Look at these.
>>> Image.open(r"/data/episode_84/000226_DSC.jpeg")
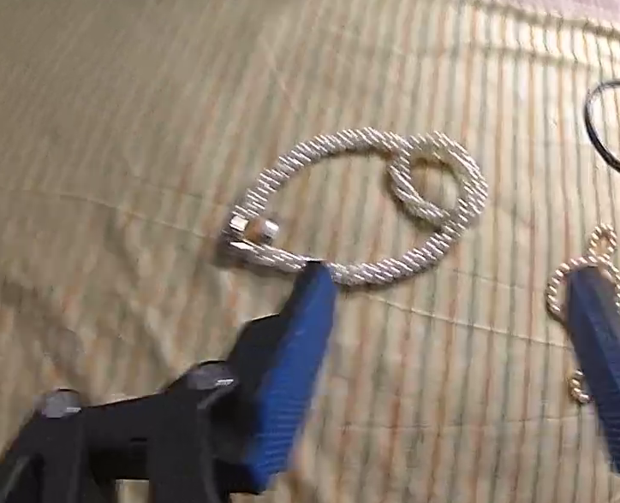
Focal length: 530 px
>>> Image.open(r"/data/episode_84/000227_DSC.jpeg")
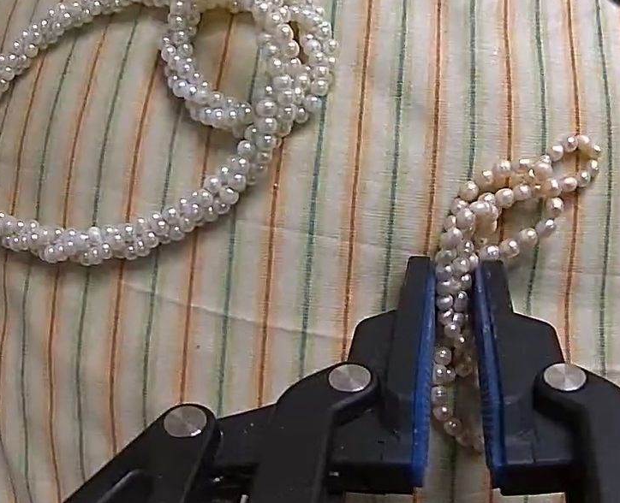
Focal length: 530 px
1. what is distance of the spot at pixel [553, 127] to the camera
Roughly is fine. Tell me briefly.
The camera is 12 cm from the spot at pixel [553, 127].
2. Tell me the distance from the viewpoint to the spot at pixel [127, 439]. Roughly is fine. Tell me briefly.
12 cm, roughly.
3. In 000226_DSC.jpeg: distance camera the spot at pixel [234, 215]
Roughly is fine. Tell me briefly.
The spot at pixel [234, 215] sits about 23 cm away.
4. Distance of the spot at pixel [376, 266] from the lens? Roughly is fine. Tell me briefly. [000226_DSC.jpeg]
Close to 23 cm.
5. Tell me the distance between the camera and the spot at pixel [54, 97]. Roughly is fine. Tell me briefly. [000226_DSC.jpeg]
Estimated at 25 cm.
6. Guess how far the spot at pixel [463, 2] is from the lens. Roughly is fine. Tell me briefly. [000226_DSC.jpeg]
Roughly 28 cm.
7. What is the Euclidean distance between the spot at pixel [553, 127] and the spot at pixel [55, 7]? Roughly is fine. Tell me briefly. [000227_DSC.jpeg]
~14 cm
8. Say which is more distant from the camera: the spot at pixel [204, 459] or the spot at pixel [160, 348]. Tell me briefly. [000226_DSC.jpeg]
It would be the spot at pixel [160, 348].
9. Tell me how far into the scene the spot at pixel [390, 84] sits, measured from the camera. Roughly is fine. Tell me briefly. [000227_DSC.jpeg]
It's about 12 cm away.
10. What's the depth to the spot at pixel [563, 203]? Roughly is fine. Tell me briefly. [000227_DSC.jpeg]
About 12 cm from the camera.
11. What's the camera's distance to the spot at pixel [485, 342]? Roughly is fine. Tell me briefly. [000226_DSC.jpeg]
Close to 22 cm.
